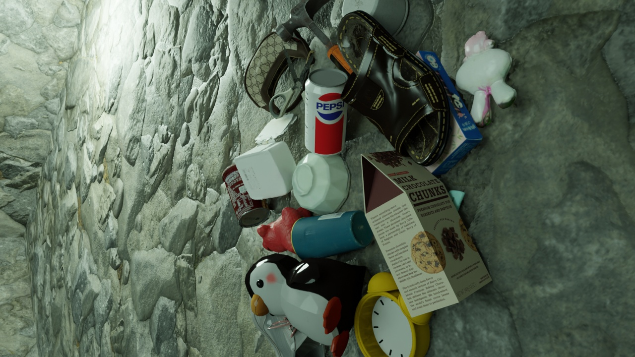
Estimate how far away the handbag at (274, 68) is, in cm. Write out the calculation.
Opposite edges: (298, 32), (248, 96)
Physical size across the line of sight ~ 16.3 cm
Size in the image = sqrt((298 - 248)**2 + (96 - 32)**2) = 81 px
Focal length ~ 460 px
Distance = focal length * physical size / size in the image = 460 * 16.3 / 81 = 92.6 cm
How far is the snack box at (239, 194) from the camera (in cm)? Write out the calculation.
Opposite edges: (234, 164), (257, 225)
Physical size across the line of sight ~ 13.6 cm
Size in the image = sqrt((257 - 234)**2 + (225 - 164)**2) = 65 px
Distance = focal length * physical size / size in the image = 460 * 13.6 / 65 = 96.2 cm
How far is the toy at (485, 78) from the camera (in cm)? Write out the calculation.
Opposite edges: (482, 30), (482, 127)
Physical size across the line of sight ~ 12.4 cm
Size in the image = 127 - 30 = 97 px
Distance = focal length * physical size / size in the image = 460 * 12.4 / 97 = 58.8 cm
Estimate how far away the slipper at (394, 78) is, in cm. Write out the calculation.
Opposite edges: (337, 35), (447, 139)
Physical size across the line of sight ~ 20.9 cm
Size in the image = sqrt((447 - 337)**2 + (139 - 35)**2) = 151 px
Distance = focal length * physical size / size in the image = 460 * 20.9 / 151 = 63.7 cm
